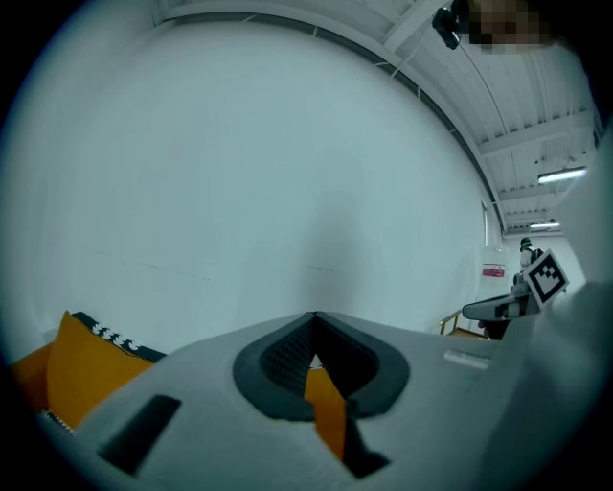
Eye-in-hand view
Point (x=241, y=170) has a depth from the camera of 15.1 in.
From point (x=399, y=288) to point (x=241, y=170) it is 30.1 in.
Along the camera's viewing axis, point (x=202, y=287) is 13.4 in out.
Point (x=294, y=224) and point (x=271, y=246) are 3.7 in apart.
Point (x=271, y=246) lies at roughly 16.0 in from the camera.
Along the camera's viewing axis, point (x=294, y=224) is 17.0 in out.
